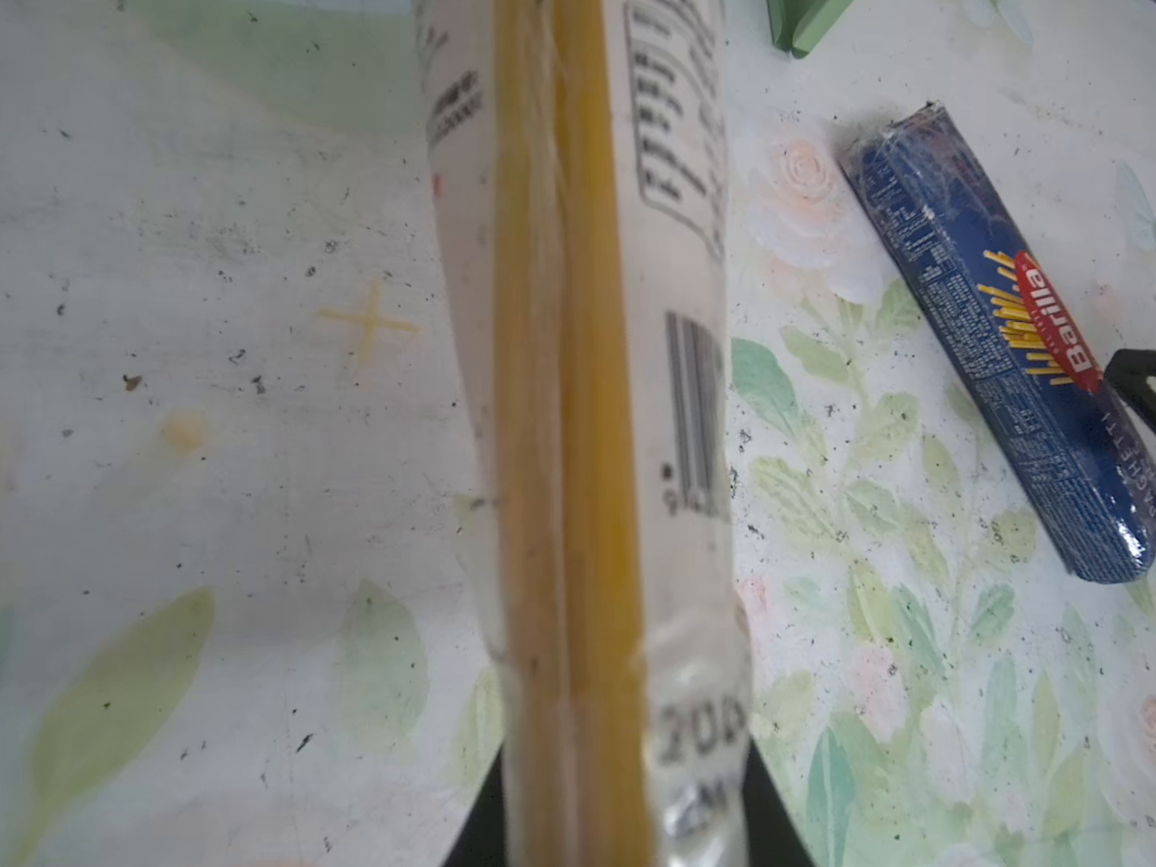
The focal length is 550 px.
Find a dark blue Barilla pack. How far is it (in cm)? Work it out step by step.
Location: (1024, 360)
Edge pixels: (891, 125), (1143, 572)
Size in pixels = sqrt((1143 - 891)^2 + (572 - 125)^2) = 513 px
Actual size: about 26.5 cm
Distance from the camera = focal length * actual size / size in pixels = 550 * 26.5 / 513 = 28.4 cm
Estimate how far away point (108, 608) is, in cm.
15.5
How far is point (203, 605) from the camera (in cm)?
16.3
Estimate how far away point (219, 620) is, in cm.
16.4
